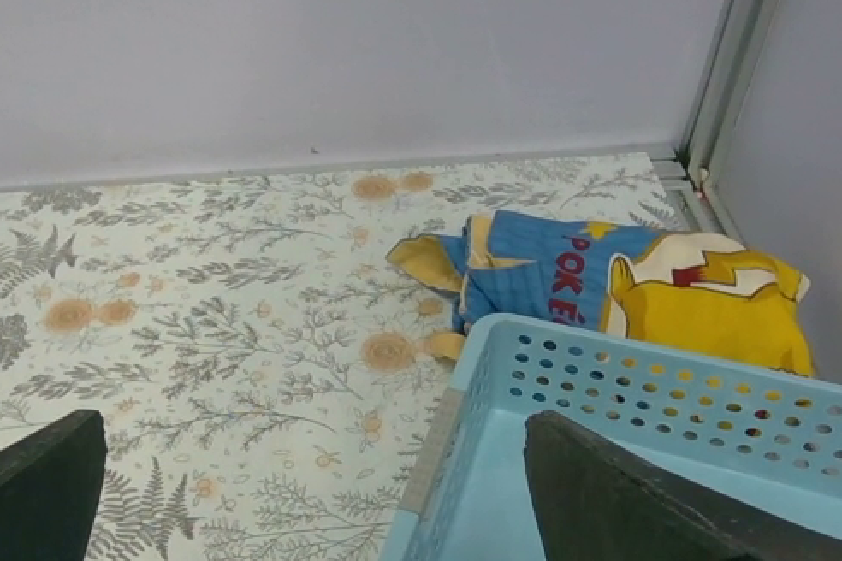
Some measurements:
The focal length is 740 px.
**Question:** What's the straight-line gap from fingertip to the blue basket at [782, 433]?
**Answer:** The fingertips are 36.7 centimeters from the blue basket at [782, 433].

